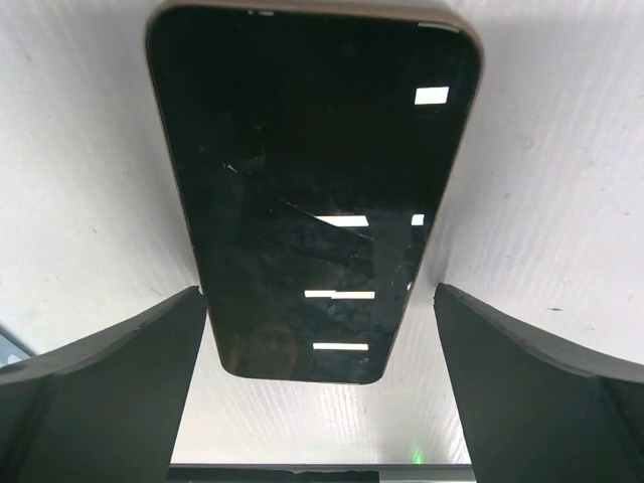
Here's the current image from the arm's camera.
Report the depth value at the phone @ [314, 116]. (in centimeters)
~9.7 centimeters
